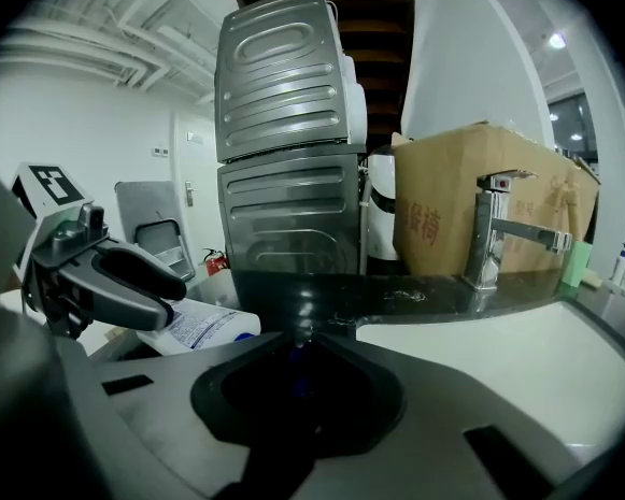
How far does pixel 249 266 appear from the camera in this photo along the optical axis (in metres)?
0.617

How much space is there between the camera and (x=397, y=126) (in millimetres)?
1537

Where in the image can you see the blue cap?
(293,374)

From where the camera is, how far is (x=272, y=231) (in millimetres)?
557

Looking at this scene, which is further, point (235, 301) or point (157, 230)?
point (157, 230)

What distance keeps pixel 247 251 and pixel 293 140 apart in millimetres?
420

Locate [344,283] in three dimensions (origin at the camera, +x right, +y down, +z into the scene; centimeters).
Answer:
(5.2, 5.3, 25.7)

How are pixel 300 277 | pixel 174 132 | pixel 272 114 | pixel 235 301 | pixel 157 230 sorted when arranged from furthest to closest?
pixel 174 132
pixel 157 230
pixel 272 114
pixel 300 277
pixel 235 301

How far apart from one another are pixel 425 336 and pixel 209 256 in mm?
1033

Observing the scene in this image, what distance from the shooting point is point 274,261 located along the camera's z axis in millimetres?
591

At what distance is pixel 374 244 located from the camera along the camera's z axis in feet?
3.807

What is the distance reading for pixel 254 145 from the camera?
474mm

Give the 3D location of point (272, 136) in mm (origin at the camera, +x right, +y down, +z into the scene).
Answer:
(-123, -367, 456)

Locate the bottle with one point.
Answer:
(201, 326)

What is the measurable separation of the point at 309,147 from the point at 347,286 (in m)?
0.433

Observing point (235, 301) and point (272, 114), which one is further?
point (272, 114)

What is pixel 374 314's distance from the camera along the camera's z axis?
186 mm

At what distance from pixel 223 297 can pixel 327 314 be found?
0.533 ft

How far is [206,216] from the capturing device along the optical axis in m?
2.036
